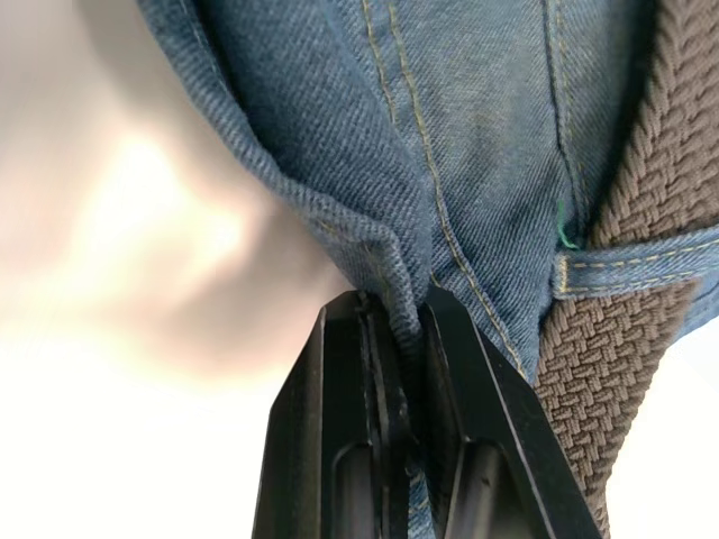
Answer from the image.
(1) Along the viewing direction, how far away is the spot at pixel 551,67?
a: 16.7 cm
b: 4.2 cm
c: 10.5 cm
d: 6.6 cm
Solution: c
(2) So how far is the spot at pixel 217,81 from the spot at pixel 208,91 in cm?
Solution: 0.2 cm
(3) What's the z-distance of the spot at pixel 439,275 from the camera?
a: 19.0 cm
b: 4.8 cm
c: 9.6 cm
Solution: c
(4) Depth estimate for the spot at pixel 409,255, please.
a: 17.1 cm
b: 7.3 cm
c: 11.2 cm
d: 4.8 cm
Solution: b
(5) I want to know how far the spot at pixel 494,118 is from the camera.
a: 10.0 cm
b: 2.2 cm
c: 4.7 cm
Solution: a
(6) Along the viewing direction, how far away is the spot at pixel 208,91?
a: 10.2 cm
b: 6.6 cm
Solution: b
